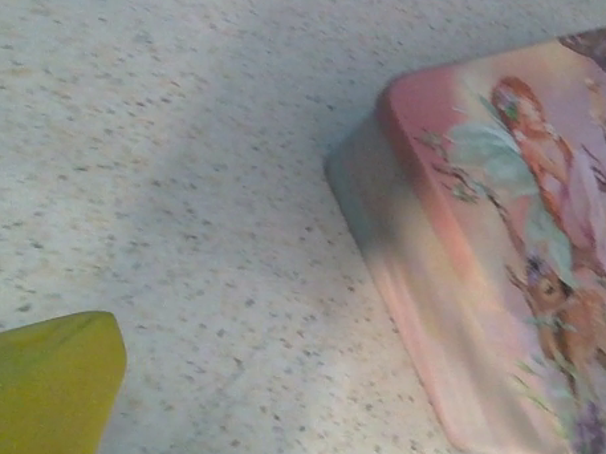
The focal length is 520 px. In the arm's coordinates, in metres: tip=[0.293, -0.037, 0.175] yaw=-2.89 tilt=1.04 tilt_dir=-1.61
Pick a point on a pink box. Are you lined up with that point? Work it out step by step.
Pink box: at (568, 234)
Going straight down, the gripper lands at: (207, 393)
Offset right in the picture ~ 0.136 m
Offset up in the picture ~ 0.066 m
Picture right, in the arm's axes = (cos(yaw), sin(yaw)) = (cos(-2.89), sin(-2.89)) = (-0.969, -0.249)
Picture up, in the arm's axes = (-sin(yaw), cos(yaw)) = (0.249, -0.969)
Move = offset right * picture right + offset up * picture up = 0.136 * (-0.969, -0.249) + 0.066 * (0.249, -0.969) = (-0.115, -0.098) m
New position = tip + move = (0.293, -0.037) + (-0.115, -0.098) = (0.178, -0.135) m
Length of the move = sqrt((-0.115)**2 + (-0.098)**2) = 0.151 m
Lined up (within 0.02 m)? 0.151 >= 0.02, so no
